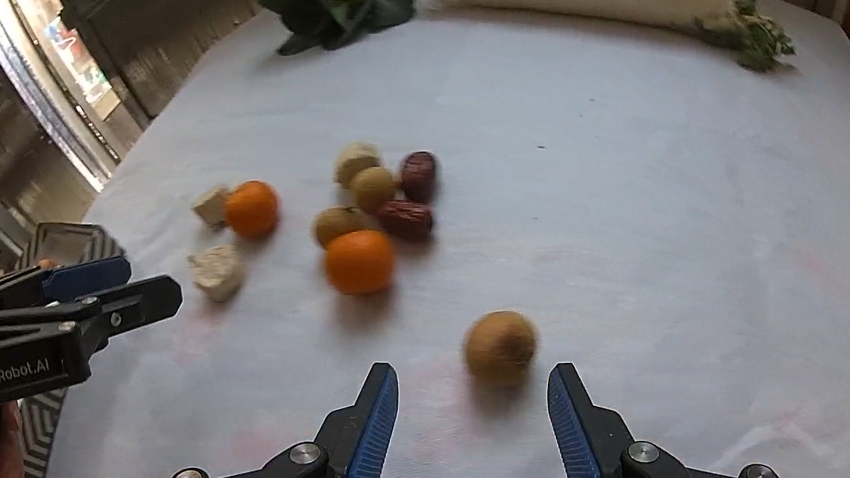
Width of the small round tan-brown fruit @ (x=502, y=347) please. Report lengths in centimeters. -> 2.5 centimeters.
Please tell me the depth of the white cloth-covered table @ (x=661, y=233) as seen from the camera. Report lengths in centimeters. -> 17.6 centimeters.
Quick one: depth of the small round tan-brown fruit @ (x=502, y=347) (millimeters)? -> 137 millimeters.
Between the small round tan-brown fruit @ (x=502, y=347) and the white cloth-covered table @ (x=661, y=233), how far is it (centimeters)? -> 9.9 centimeters.
